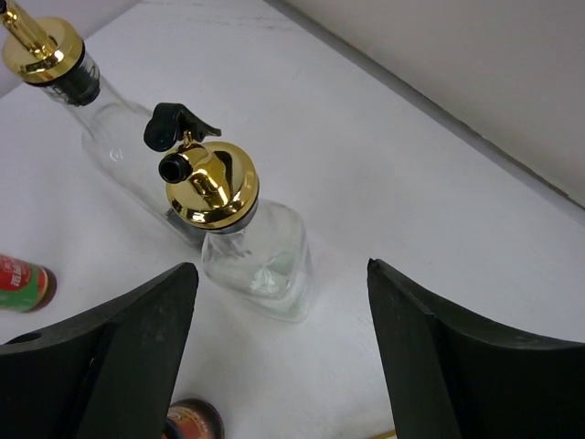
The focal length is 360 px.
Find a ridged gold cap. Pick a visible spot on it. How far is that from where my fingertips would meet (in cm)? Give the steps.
Where the fingertips would meet: pixel (281, 269), depth: about 14.9 cm
Ridged gold cap: pixel (43, 48), depth: about 15.9 cm
Ahead = object depth - fingertip depth = 15.9 - 14.9 = 1.0 cm
Right of the fingertips: about -10.7 cm
Down from the fingertips: about -9.7 cm
Distance = sqrt(ahead^2 + right^2 + down^2) = sqrt(1.0^2 + (-10.7)^2 + (-9.7)^2) = 14.5 cm
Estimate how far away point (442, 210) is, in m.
0.395
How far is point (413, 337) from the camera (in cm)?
9.5
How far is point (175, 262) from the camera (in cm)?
40.1
